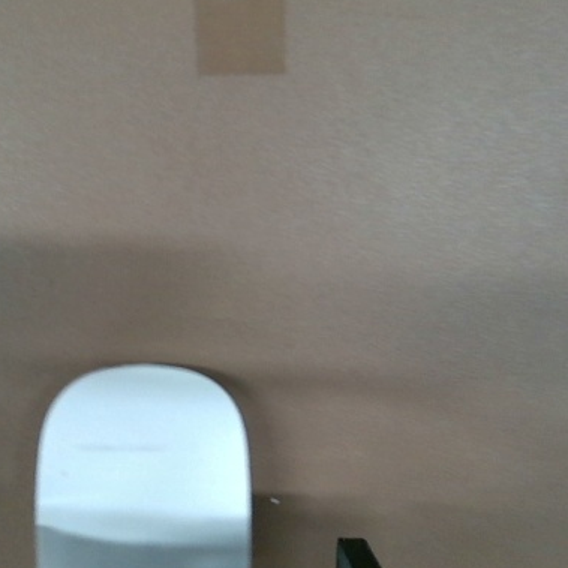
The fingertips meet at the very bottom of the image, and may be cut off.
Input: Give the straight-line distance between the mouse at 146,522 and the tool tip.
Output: About 1.2 cm.
